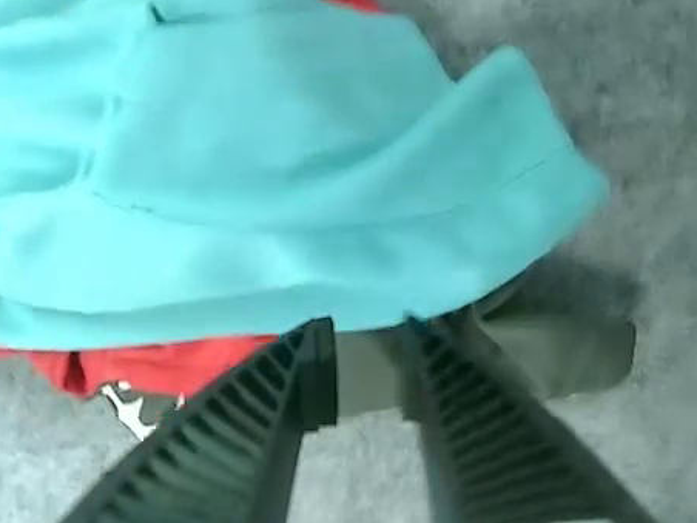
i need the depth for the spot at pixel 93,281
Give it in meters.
Approximately 0.181 meters.
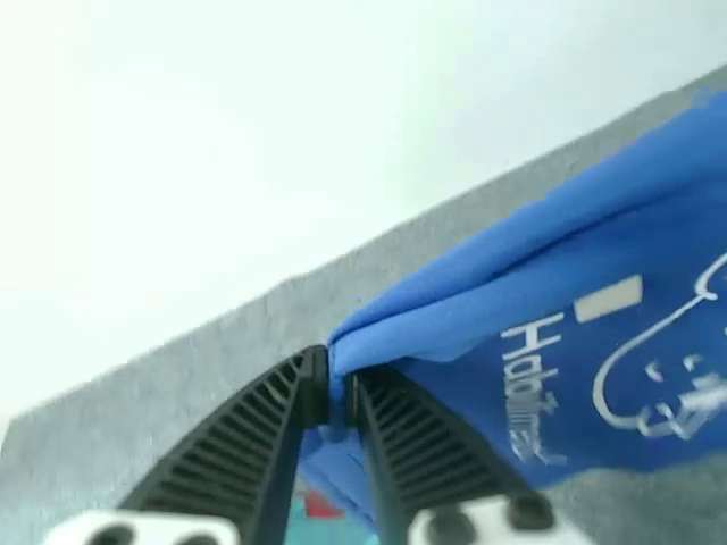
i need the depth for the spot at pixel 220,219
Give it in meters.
Approximately 0.517 meters.
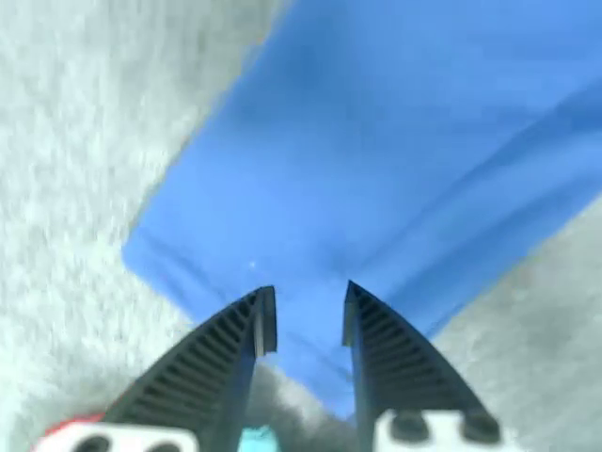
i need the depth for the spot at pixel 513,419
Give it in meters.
Approximately 0.217 meters.
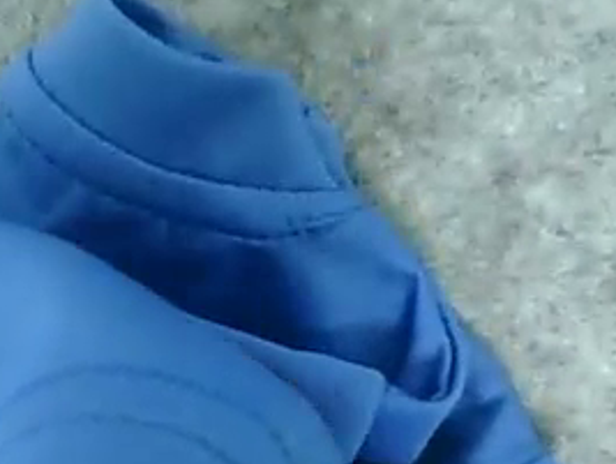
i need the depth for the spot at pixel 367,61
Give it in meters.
Approximately 0.191 meters.
